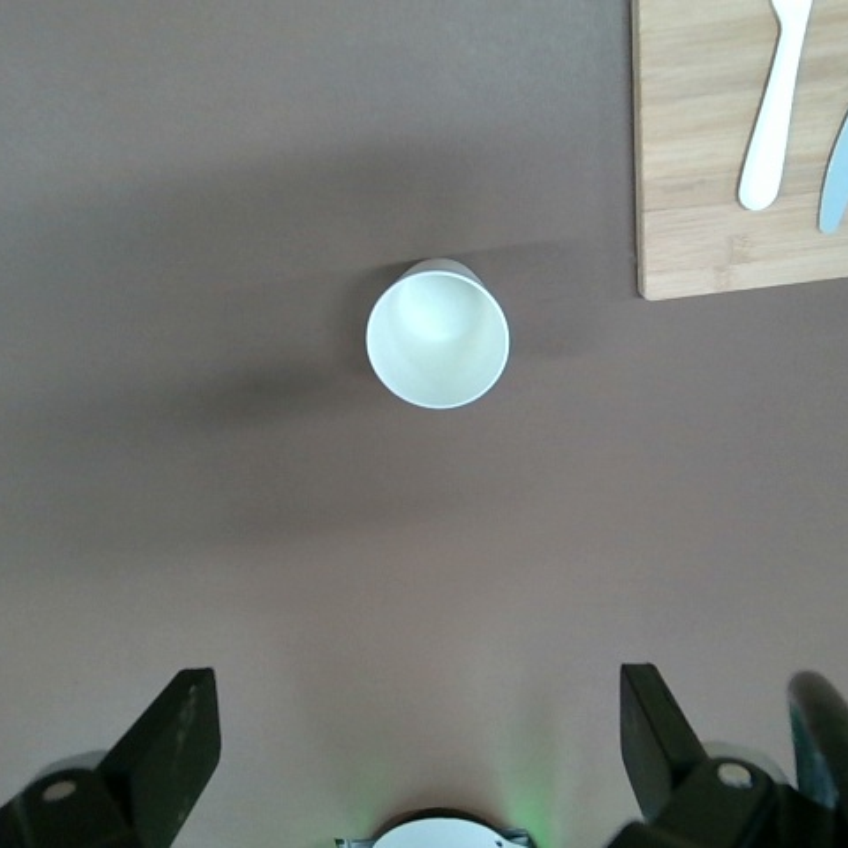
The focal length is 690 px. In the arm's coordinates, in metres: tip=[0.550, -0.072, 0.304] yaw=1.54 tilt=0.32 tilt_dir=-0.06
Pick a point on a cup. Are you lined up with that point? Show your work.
Cup: at (437, 334)
Going straight down, the gripper lands at: (443, 320)
Error right in the image ≈ -0.005 m
Error up in the image ≈ -0.009 m
Image right, in the arm's axes = (cos(yaw), sin(yaw)) = (cos(1.54), sin(1.54)) = (0.031, 1.000)
Image up, in the arm's axes = (-sin(yaw), cos(yaw)) = (-1.000, 0.031)
Move = error right * image right + error up * image up = -0.005 * (0.031, 1.000) + (-0.009) * (-1.000, 0.031) = (0.009, -0.005) m
Target = tip + move = (0.550, -0.072) + (0.009, -0.005) = (0.559, -0.077) m
Distance to move = sqrt(0.009^2 + (-0.005)^2) = 0.010 m
Lined up (within 0.02 m)? 0.010 < 0.02, so yes
